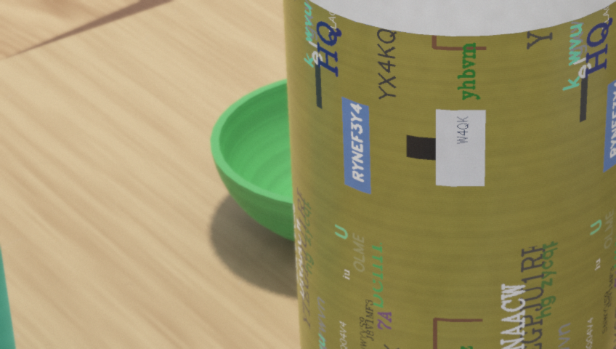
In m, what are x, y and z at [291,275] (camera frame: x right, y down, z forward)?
(-0.005, 0.033, 0.612)

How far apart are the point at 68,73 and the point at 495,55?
0.34 meters

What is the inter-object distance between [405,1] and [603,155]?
2.67 inches

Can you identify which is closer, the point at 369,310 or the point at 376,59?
the point at 376,59

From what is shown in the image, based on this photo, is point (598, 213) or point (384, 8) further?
point (598, 213)

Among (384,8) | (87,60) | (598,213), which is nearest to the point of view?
(384,8)

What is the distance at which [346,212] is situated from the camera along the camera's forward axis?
1.494 feet

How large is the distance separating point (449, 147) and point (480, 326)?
5.1cm

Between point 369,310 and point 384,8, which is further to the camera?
point 369,310

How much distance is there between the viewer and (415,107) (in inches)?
16.88

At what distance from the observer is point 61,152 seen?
684 millimetres

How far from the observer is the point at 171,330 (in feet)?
1.93

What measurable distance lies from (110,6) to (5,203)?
4.984 ft

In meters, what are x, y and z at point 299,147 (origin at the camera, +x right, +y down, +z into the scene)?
(-0.002, -0.007, 0.466)

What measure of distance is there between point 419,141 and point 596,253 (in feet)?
0.20

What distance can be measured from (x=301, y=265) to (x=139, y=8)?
1.053 feet

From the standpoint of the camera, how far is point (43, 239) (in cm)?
63.5

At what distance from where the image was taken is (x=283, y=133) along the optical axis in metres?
0.66

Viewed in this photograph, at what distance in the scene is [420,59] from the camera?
1.383 feet

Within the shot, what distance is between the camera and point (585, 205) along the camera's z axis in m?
0.45

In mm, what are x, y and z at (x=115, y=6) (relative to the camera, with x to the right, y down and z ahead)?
(-220, -192, 2156)

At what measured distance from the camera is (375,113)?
43.4 cm

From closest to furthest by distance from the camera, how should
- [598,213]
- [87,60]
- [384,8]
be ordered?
[384,8], [598,213], [87,60]
